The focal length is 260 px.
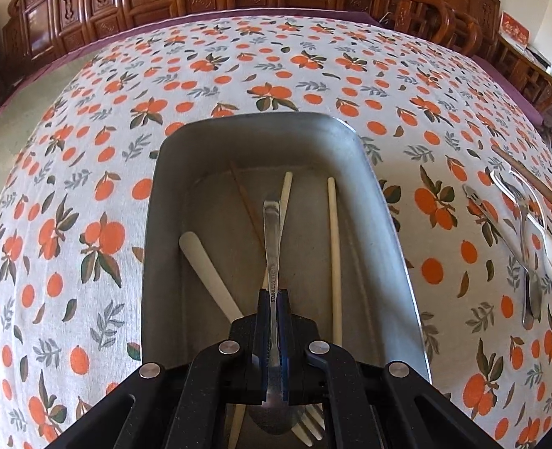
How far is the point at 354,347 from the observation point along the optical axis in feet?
0.45

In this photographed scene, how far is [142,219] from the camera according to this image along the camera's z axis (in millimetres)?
177

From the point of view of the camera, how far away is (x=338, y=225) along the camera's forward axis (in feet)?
0.58

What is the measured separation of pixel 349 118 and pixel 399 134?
0.06 meters

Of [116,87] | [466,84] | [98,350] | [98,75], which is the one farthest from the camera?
[466,84]

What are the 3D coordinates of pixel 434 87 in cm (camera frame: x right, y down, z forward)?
(25.1, -22.0, 30.6)

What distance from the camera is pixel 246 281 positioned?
0.16 m

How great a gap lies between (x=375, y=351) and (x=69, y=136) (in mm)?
388

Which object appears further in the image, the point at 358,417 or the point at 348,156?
the point at 348,156

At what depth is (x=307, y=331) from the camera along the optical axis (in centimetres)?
8.9

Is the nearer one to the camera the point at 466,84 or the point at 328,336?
the point at 328,336

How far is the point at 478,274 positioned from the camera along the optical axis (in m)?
0.16

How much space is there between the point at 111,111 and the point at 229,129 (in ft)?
0.69

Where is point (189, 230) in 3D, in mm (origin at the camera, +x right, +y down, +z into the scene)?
(-60, 4, 171)

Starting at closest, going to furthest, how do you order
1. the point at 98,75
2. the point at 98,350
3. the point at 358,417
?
the point at 358,417, the point at 98,350, the point at 98,75

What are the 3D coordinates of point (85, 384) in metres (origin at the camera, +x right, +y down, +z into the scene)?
(-0.133, 0.110, 0.114)

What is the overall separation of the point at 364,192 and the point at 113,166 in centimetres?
21.9

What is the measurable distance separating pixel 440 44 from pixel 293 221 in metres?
0.82

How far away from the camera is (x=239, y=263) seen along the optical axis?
0.530 feet

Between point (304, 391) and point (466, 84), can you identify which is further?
point (466, 84)

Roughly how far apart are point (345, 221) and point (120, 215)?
6.87 inches

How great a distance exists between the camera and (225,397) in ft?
0.20

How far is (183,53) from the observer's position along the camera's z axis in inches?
12.63
